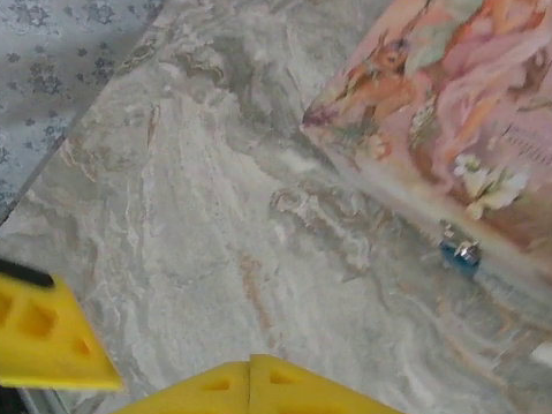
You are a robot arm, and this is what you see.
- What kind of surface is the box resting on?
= It is resting on a grey and cream surface with a swirling marble pattern.
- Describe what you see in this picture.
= A pink box with a painted floral design and a small blue lock-like item at its metal clasp sits at the upper right, with yellow gripper parts along the bottom edge.
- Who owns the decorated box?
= The photo can't tell me that.
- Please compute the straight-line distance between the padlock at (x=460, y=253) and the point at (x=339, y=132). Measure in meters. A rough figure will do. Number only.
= 0.10
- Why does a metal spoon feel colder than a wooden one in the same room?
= Metal conducts heat away from your hand faster than wood does.
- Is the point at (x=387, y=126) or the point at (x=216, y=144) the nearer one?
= point at (x=387, y=126)
